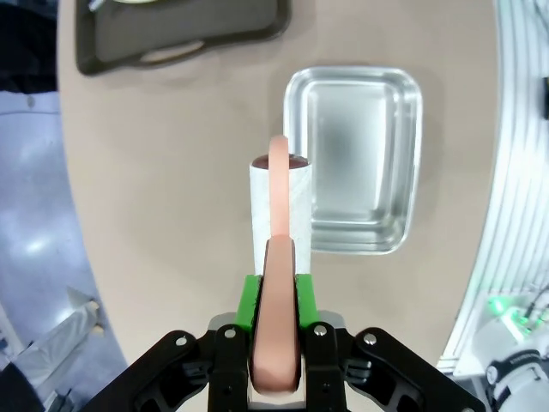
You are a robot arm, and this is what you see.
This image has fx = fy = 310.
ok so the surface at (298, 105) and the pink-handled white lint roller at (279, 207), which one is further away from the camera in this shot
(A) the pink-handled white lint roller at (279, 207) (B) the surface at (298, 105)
B

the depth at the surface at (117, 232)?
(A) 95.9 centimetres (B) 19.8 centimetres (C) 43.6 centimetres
C

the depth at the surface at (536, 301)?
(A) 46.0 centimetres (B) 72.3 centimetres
A

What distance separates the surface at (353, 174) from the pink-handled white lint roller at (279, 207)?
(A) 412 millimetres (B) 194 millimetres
B

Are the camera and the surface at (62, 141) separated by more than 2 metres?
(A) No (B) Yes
A

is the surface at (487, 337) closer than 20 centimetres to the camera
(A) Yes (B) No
B

